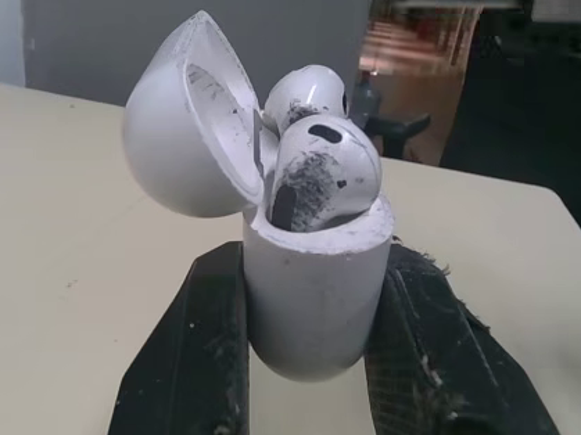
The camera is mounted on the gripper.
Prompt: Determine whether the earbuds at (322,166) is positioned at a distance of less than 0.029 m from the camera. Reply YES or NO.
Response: NO.

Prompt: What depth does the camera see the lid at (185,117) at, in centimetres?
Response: Close to 6.2 cm.

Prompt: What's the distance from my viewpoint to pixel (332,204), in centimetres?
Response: About 6.9 cm.

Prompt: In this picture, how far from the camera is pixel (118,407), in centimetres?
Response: I'd estimate 6.1 cm.

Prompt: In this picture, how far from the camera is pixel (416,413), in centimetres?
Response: Around 6.5 cm.

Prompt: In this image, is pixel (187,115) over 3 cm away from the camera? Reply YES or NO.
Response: YES.

